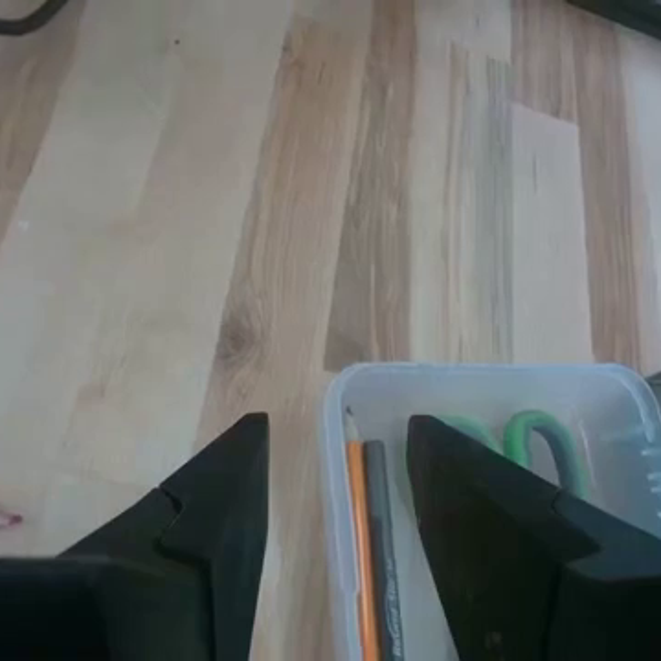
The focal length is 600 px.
**Question:** Give the vertical distance between the gripper's pointing direction and the orange pencil in the hand-mounted camera view. Round it.
**Answer:** 0.10 m down

**Question:** How far should you strafe to line up with the green-handled scissors? Round it.
**Answer:** 0.09 m right

**Question:** What's the depth to the green-handled scissors? Round it.
**Answer:** Approximately 0.24 m

**Question:** left or right of the gripper, the orange pencil?
**Answer:** Right

**Question:** With 0.2 m more along my pointing direction, would I still be short of the orange pencil? True or false?
**Answer:** False

